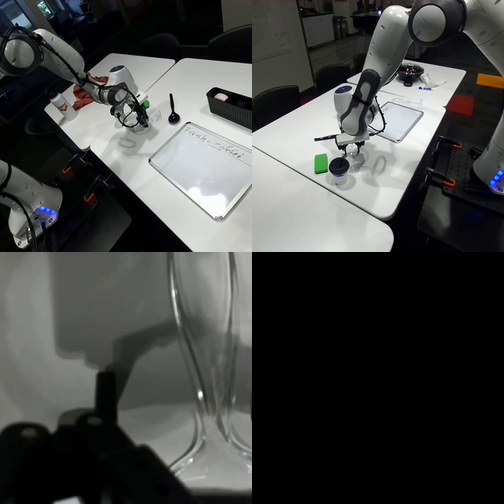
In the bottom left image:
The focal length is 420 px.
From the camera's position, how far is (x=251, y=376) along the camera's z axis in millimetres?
164

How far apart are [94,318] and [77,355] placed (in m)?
0.016

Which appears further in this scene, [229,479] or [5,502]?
[229,479]

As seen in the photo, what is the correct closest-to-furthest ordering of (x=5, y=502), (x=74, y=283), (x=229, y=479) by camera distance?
1. (x=5, y=502)
2. (x=74, y=283)
3. (x=229, y=479)

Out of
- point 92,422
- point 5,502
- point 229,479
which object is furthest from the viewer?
point 229,479

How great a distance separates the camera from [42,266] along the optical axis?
0.466 ft

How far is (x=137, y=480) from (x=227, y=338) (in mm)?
82

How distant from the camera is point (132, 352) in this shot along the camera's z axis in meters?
0.158

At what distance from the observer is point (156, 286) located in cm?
14.7

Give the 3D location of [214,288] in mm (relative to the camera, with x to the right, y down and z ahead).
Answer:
(31, -32, 148)

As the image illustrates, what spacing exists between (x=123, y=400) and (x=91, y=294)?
4.5cm

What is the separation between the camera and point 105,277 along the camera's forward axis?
0.474ft

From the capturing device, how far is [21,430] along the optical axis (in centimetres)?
11.6

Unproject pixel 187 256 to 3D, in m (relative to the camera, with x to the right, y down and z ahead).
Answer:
(0.021, -0.042, 0.142)

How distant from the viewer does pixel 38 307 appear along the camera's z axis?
148mm

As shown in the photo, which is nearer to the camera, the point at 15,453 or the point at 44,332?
the point at 15,453

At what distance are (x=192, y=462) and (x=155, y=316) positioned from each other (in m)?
0.067

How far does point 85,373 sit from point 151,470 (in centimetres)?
7.2

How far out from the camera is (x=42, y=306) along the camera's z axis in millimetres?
148

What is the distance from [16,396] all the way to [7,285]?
1.76 inches

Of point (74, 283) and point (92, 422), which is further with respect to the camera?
point (74, 283)

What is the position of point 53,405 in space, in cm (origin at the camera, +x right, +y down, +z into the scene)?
(-2.9, 1.1, 16.6)

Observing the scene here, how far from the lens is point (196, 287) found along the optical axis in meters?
0.147
